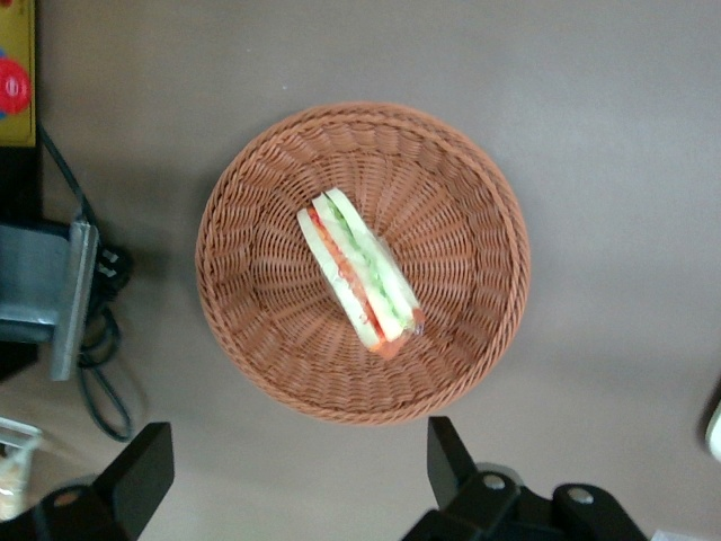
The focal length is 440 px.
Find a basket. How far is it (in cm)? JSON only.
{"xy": [473, 202], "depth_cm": 38.7}
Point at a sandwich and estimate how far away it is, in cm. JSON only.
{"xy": [361, 273], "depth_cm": 34.0}
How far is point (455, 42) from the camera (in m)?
0.38
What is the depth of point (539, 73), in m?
0.38
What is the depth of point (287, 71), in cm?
39.4
